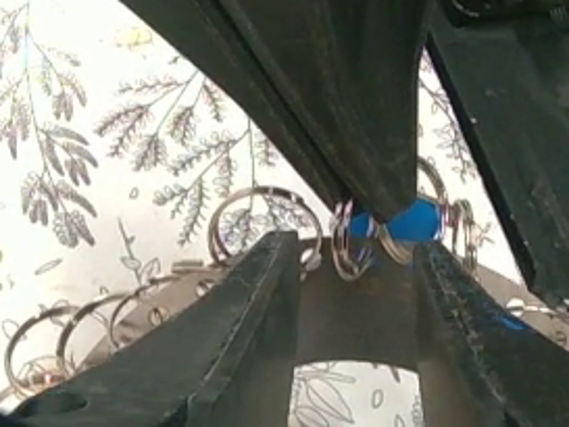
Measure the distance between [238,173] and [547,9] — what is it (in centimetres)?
15.8

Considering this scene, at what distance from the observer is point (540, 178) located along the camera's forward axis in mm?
299

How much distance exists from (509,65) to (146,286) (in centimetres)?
17.1

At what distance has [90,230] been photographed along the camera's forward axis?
0.871ft

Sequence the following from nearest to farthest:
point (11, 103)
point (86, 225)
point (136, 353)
point (136, 353) → point (86, 225) → point (11, 103)

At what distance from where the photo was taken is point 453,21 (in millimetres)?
334

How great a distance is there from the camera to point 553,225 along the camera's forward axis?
0.289 meters

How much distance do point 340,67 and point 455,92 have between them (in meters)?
0.198

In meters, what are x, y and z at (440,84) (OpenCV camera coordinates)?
(0.063, -0.052, 0.322)

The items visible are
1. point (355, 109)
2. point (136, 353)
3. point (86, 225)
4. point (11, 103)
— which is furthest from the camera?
point (11, 103)

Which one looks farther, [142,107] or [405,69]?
[142,107]

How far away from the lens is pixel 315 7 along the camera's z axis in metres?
0.112

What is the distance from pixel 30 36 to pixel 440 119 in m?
0.154

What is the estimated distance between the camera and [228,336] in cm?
9.6

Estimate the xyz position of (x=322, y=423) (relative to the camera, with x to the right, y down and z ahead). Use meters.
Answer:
(0.012, 0.061, 0.243)

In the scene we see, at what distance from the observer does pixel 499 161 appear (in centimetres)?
30.1

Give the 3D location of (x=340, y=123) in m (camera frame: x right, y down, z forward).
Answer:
(0.010, -0.015, 0.136)

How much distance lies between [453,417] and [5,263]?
0.200 metres

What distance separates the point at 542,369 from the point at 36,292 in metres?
0.197

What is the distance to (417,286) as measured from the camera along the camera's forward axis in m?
0.124

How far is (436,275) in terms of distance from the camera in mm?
117

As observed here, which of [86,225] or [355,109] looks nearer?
[355,109]

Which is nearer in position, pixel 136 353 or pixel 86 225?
pixel 136 353
